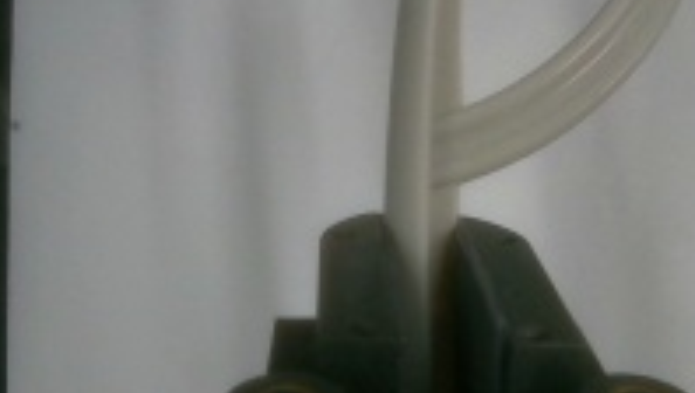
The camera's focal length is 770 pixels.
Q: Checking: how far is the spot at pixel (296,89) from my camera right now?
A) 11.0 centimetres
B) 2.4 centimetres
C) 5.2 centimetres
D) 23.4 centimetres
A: D)
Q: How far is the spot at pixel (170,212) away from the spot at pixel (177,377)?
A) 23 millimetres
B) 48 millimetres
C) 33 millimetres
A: B)
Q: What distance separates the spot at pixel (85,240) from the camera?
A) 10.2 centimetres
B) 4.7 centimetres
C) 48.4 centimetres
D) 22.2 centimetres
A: D)
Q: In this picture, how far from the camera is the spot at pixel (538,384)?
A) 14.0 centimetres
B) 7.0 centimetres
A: B)
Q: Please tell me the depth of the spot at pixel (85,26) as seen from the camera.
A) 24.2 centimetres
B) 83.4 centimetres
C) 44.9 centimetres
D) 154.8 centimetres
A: A)
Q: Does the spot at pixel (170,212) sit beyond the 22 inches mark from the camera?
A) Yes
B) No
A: B)
